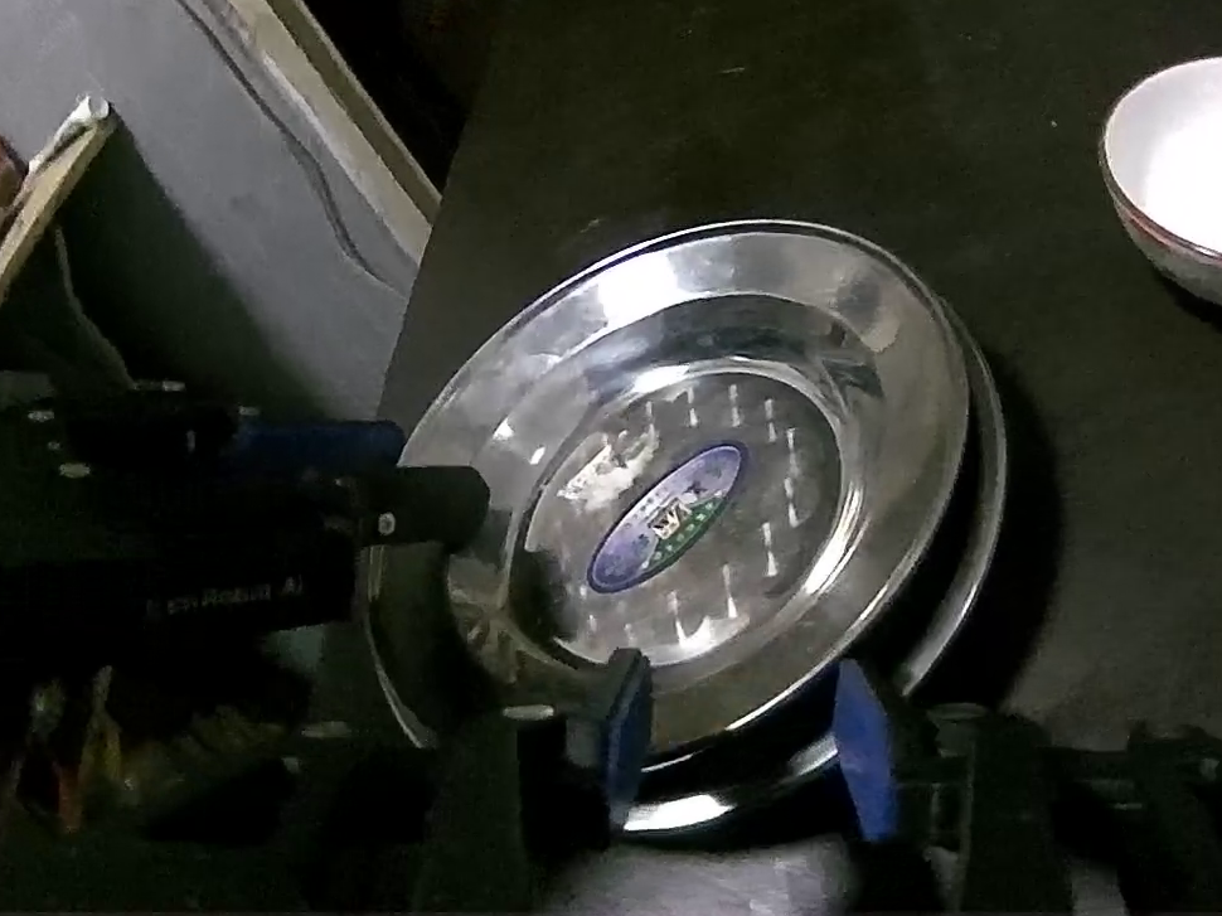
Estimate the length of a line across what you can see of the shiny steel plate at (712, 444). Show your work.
True size ≈ 12.8 cm
Edge pixels: (472, 652), (924, 287)
Size in the image = √((924 - 472)² + (652 - 287)²) = 581 px
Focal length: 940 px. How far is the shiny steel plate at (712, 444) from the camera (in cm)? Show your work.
Distance = focal length · true size / size in the image = 940 · 12.8 / 581 = 20.7 cm
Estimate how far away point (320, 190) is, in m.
0.963
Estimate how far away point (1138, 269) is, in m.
0.250
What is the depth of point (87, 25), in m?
0.738
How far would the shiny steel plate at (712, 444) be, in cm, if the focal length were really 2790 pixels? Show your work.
Distance = focal length · true size / size in the image = 2790 · 12.8 / 581 = 61.5 cm
